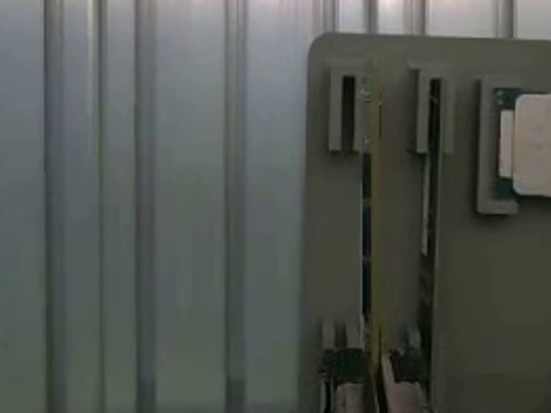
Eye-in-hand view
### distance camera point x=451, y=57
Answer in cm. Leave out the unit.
35.0

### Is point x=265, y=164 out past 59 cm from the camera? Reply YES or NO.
NO

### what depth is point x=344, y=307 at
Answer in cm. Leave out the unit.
36.5

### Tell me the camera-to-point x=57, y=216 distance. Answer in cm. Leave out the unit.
37.5

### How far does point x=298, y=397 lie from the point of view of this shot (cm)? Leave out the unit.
37.5

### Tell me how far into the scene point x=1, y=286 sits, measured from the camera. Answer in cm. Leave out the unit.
38.0

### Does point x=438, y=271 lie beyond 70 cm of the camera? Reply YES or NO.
NO

